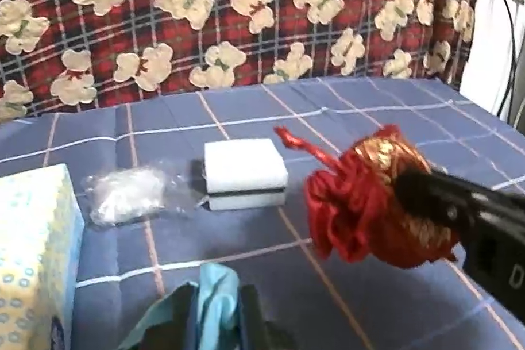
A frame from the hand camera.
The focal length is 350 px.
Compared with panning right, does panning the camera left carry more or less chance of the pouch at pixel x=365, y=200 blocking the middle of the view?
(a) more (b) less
(b)

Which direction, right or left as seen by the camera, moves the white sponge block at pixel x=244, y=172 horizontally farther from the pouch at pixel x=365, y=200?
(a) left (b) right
(a)

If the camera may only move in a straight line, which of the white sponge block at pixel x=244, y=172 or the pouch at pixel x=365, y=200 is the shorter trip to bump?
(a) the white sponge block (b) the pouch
(b)

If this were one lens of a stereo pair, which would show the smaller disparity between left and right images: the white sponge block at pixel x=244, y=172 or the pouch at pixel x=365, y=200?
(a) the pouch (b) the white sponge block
(b)

